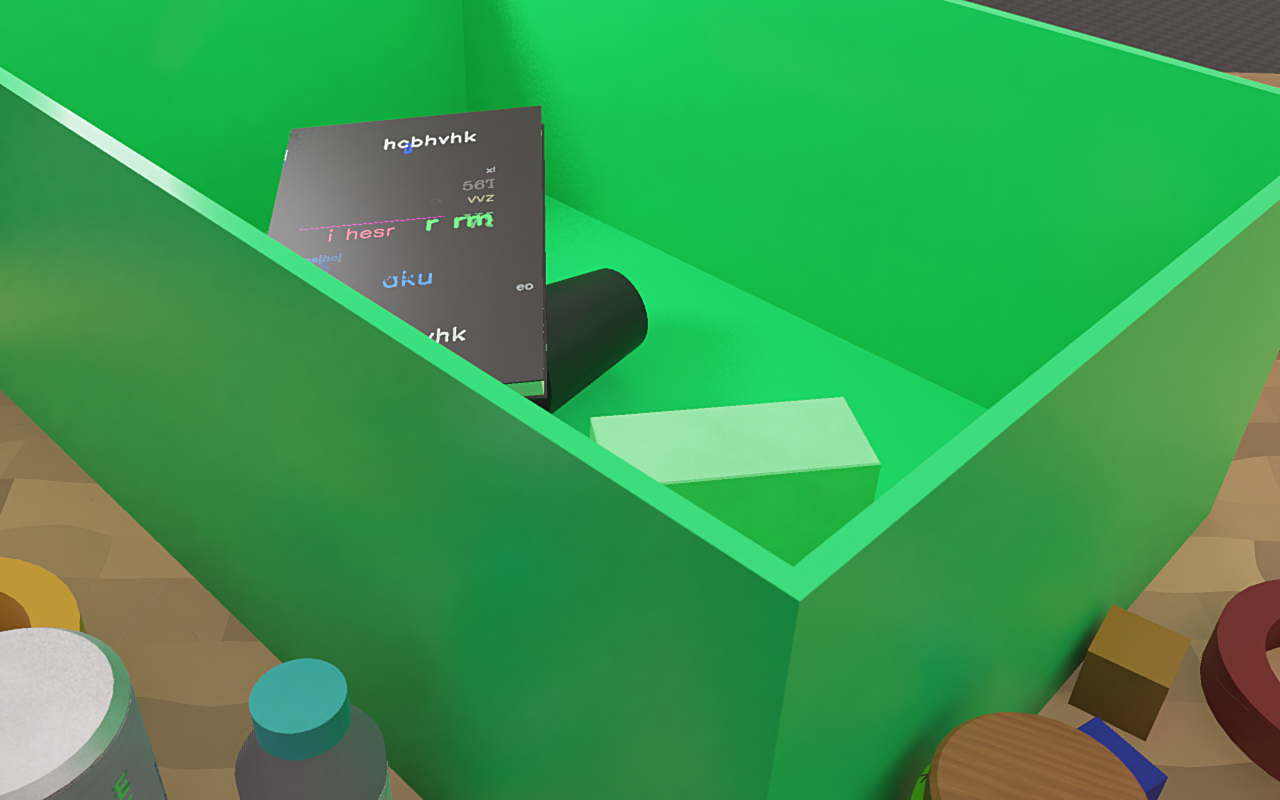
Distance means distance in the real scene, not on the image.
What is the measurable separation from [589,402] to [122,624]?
0.883ft

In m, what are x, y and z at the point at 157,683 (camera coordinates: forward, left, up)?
(0.504, 0.206, -0.121)

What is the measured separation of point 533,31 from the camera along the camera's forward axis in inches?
32.43

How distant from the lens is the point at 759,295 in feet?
2.546

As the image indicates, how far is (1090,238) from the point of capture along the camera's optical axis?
598 millimetres

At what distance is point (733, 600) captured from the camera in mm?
268

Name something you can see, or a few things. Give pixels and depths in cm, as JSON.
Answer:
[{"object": "book", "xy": [432, 228], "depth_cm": 64.2}]

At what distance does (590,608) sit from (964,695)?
0.154m

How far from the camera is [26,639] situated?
378 mm

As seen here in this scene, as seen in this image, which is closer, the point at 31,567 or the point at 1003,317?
the point at 31,567

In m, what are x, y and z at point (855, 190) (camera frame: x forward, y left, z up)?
(0.687, -0.125, 0.122)

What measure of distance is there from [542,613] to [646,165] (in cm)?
51.7

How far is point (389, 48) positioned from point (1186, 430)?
0.594 metres

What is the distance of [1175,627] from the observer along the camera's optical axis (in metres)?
0.554

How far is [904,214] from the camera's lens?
670 millimetres

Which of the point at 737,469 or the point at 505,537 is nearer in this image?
the point at 505,537

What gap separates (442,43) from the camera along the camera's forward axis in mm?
868
